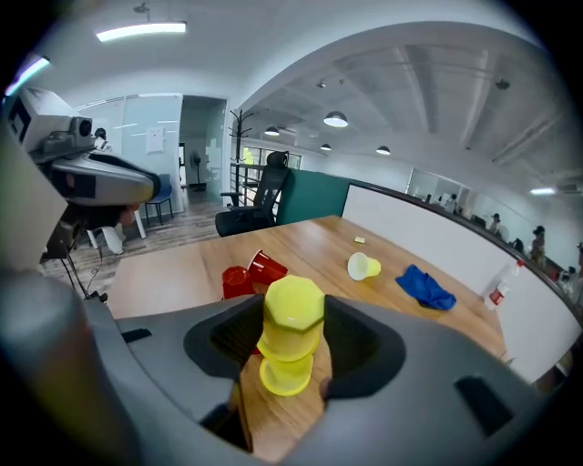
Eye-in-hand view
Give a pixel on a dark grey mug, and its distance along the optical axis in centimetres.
This photo doesn't show any dark grey mug.
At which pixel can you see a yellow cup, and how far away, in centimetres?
(294,309), 9.2cm
